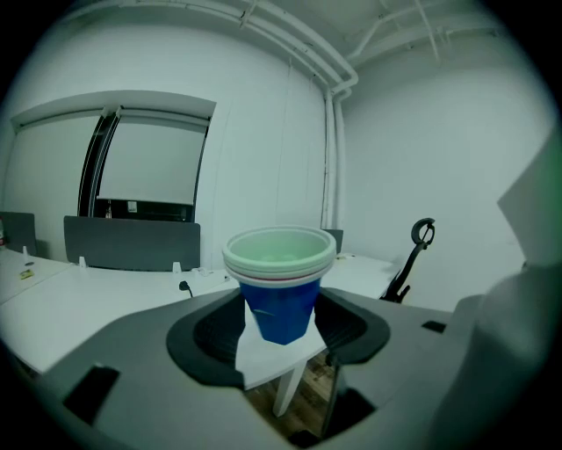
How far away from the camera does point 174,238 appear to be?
1.695ft

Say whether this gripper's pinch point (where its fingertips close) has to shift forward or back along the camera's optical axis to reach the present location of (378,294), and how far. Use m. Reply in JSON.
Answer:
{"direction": "forward", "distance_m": 0.383}

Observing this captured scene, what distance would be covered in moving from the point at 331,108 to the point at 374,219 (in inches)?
52.90

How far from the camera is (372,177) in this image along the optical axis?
3.753 ft

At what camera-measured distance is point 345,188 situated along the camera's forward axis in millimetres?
1355

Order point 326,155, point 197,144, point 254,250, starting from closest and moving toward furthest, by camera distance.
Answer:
point 254,250 → point 197,144 → point 326,155

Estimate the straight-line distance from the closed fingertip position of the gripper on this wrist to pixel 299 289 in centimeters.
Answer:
4.6

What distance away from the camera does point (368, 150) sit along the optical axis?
115.5cm

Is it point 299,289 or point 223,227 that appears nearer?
point 299,289

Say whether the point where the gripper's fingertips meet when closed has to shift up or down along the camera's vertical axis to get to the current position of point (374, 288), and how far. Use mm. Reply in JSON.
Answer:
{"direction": "down", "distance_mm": 276}

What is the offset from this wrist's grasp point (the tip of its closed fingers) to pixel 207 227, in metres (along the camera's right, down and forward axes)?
(-0.416, -0.036, 0.568)

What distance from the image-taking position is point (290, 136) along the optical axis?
3.189 ft

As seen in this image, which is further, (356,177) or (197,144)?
(356,177)

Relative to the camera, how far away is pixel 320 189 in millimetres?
1219

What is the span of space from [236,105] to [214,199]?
673 millimetres

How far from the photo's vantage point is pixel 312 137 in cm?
112.0

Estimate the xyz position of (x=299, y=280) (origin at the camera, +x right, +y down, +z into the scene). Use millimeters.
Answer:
(9, 28, 62)

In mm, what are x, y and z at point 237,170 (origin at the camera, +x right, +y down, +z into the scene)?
(-270, -332, 761)

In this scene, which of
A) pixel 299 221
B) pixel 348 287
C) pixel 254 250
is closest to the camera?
pixel 254 250

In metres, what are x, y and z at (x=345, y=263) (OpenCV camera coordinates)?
(0.513, 0.315, 0.981)

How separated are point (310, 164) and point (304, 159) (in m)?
0.082

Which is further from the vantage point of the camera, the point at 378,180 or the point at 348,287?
the point at 378,180

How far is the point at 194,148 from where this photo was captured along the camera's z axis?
736 millimetres

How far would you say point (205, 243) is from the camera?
2.204 ft

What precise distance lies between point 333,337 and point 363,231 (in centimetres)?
140.4

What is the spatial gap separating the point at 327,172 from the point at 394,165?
2.190 ft

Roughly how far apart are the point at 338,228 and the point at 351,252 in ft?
0.996
